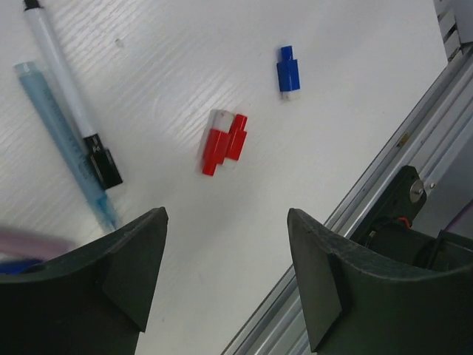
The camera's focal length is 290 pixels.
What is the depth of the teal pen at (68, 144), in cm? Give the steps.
Actual span ≈ 1.1 cm
Edge pixels: (59, 150), (77, 140)
Span in the image = √((77 − 59)² + (150 − 140)²) = 21 px
Distance from the camera = focal length × actual span / span in the image = 290 × 1.1 / 21 = 15.2 cm
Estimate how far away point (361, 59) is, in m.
0.271
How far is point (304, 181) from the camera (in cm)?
27.1
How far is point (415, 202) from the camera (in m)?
0.363
